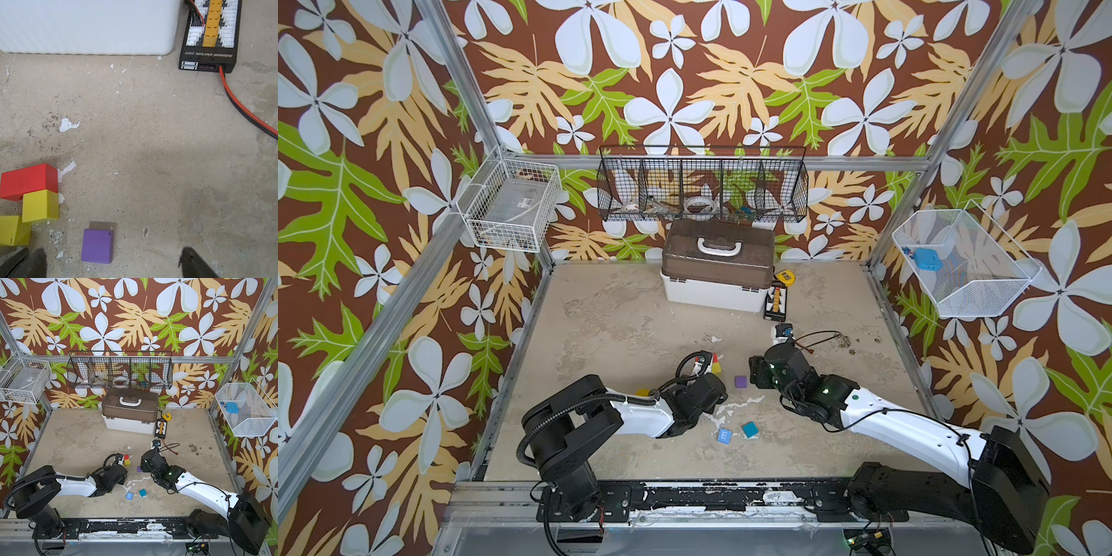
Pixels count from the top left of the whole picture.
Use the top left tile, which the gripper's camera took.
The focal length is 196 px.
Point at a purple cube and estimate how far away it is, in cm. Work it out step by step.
Location: (96, 246)
Edge pixels: (82, 245), (112, 247)
Size in pixels = sqrt((112 - 82)^2 + (247 - 245)^2) = 30 px
True size: about 3.2 cm
Distance from the camera = focal length * true size / size in pixels = 196 * 3.2 / 30 = 20.9 cm
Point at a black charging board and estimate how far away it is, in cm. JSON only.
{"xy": [211, 24], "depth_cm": 25.8}
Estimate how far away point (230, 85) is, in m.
0.248
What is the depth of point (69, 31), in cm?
27.5
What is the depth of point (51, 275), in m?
0.218
